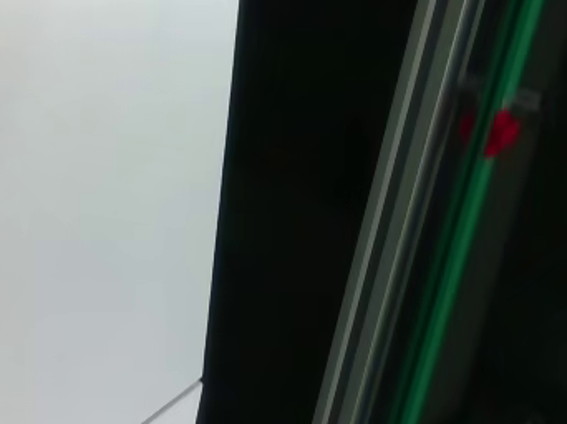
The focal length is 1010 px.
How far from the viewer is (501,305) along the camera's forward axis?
7.596 ft

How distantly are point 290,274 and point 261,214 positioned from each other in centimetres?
15.7

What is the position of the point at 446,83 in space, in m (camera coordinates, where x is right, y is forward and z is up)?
(0.328, 2.031, 0.258)

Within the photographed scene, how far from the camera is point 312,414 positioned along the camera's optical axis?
2.46m

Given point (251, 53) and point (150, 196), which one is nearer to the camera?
point (150, 196)

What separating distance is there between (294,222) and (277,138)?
200mm

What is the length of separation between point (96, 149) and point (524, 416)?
6.164 feet

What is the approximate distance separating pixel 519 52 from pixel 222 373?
1.10m

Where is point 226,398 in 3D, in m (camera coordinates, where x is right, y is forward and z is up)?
(-0.146, 2.581, -0.478)

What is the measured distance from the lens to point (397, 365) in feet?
7.62

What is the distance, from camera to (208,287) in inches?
36.48

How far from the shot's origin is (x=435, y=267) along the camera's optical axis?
2.20 m

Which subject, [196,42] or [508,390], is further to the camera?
[508,390]

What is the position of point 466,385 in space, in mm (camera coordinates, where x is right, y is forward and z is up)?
(440, 2429, -417)

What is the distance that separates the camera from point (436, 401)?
2.40 metres

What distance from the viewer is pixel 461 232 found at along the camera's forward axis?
2.13 m

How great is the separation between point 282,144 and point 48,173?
5.315ft

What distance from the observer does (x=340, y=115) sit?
2191 mm

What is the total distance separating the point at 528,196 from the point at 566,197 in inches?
3.18

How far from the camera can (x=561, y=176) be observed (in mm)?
2161

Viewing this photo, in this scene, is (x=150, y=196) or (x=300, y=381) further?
(x=300, y=381)
